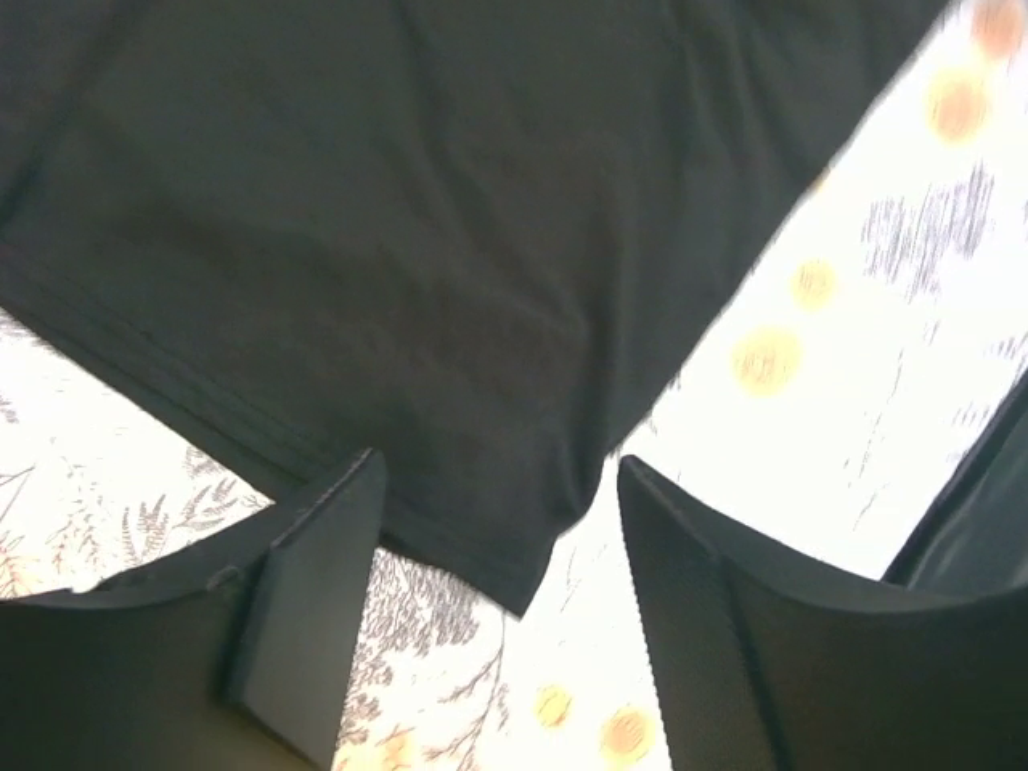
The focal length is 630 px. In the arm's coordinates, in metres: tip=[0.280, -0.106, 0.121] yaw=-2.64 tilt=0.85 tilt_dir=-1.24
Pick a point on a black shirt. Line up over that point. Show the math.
Black shirt: pixel (402, 273)
Where the gripper would land: (447, 423)
Error right in the image ≈ -0.018 m
Error up in the image ≈ 0.059 m
Image right, in the arm's axes = (cos(yaw), sin(yaw)) = (cos(-2.64), sin(-2.64)) = (-0.877, -0.481)
Image up, in the arm's axes = (-sin(yaw), cos(yaw)) = (0.481, -0.877)
Move = error right × image right + error up × image up = -0.018 × (-0.877, -0.481) + 0.059 × (0.481, -0.877) = (0.044, -0.043) m
New position = tip + move = (0.280, -0.106) + (0.044, -0.043) = (0.324, -0.149) m
Length of the move = √(0.044² + (-0.043)²) = 0.062 m
Lined up to begin with (within 0.02 m)? 0.062 ≥ 0.02, so no
